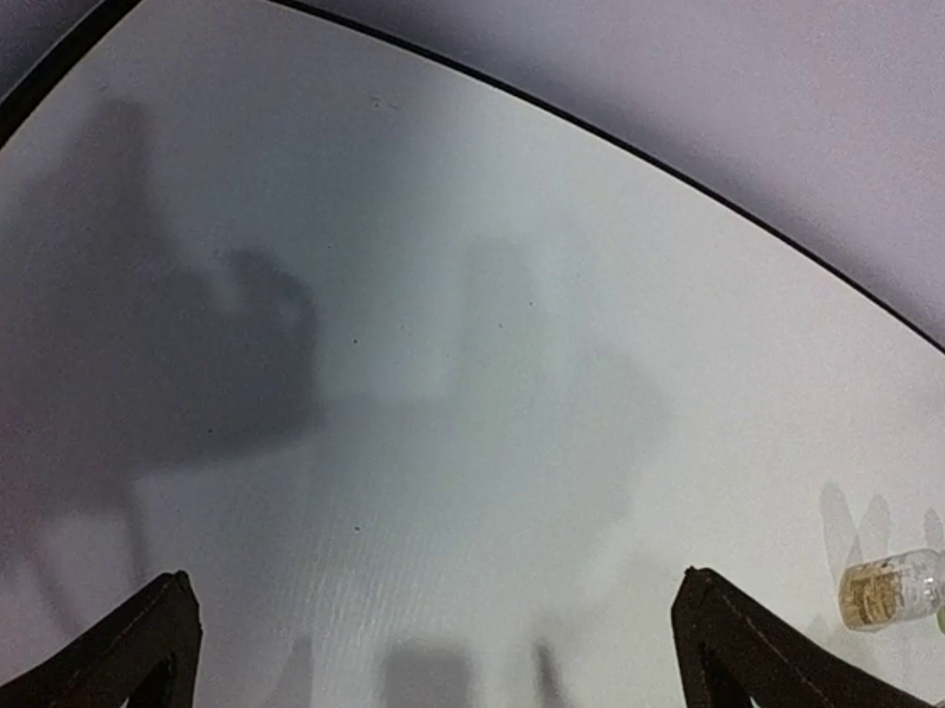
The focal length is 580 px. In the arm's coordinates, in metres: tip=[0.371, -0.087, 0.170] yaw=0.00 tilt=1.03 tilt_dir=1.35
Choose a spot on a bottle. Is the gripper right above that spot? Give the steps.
Bottle: at (871, 585)
Where the gripper would land: (300, 622)
Error right in the picture ≈ 0.371 m
Error up in the picture ≈ -0.017 m, after correcting for the viewing angle (in raw pixels, the point is above the landing spot)
Picture right, in the arm's axes = (cos(yaw), sin(yaw)) = (cos(0.00), sin(0.00)) = (1.000, 0.000)
Picture up, in the arm's axes = (-sin(yaw), cos(yaw)) = (0.000, 1.000)
Move = error right × picture right + error up × picture up = 0.371 × (1.000, 0.000) + (-0.017) × (0.000, 1.000) = (0.371, -0.017) m
Target = tip + move = (0.371, -0.087) + (0.371, -0.017) = (0.742, -0.104) m
Length of the move = √(0.371² + (-0.017)²) = 0.371 m
Lined up (within 0.02 m)? 0.371 ≥ 0.02, so no
